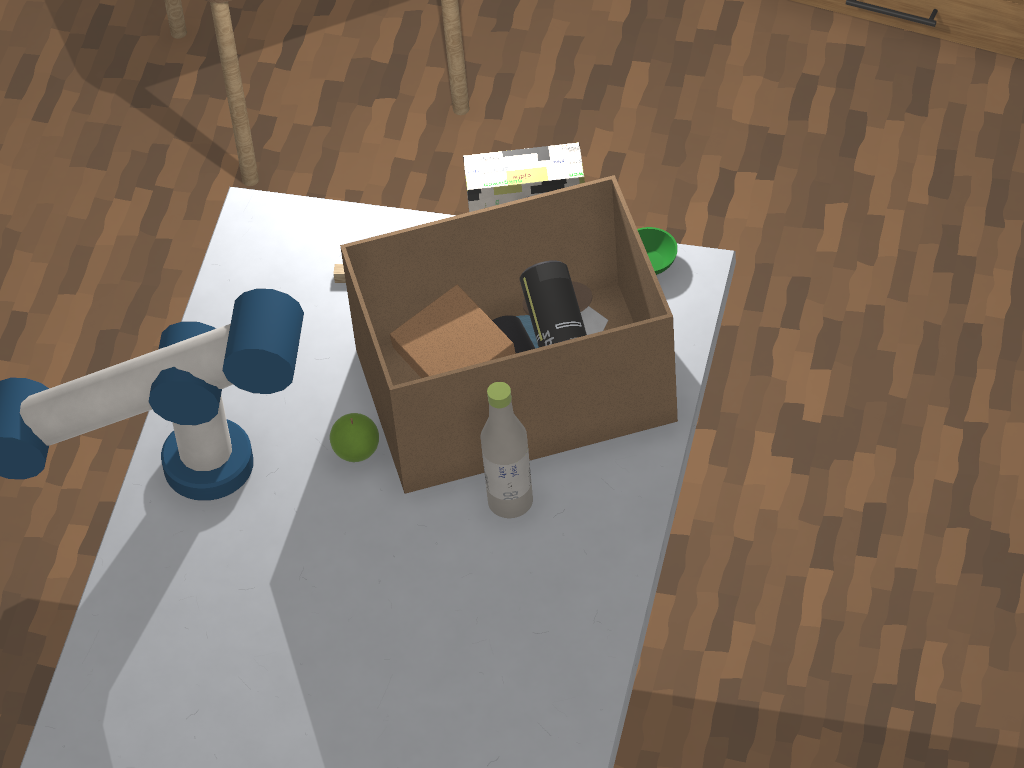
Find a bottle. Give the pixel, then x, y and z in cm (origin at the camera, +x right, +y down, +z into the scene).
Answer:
(505, 456), at (-0.8, 9.3, 465.7)

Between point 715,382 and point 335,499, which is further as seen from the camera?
point 715,382

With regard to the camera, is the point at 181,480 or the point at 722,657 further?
the point at 722,657

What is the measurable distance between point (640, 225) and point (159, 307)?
0.799 metres

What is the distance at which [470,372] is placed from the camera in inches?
182.86

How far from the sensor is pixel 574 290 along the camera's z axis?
488.1 cm

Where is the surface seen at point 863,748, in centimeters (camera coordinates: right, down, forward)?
(51.3, 53.2, 527.9)

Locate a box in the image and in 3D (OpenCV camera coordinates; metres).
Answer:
(450,336), at (-0.081, -0.063, 4.772)

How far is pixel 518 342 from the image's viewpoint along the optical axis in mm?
4810

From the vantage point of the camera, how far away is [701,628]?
5.430 m

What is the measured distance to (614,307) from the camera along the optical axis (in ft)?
16.315

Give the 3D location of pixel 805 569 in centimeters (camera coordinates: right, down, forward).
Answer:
(44.5, 28.1, 548.7)

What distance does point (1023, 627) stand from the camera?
539.5 cm

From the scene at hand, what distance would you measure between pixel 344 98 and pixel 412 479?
152.4 centimetres

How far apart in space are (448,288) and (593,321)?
20.7 centimetres

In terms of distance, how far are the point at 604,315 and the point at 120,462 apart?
3.505 feet

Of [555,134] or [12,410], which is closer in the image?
[12,410]

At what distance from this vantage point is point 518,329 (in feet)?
15.844

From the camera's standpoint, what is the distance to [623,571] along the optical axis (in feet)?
15.404
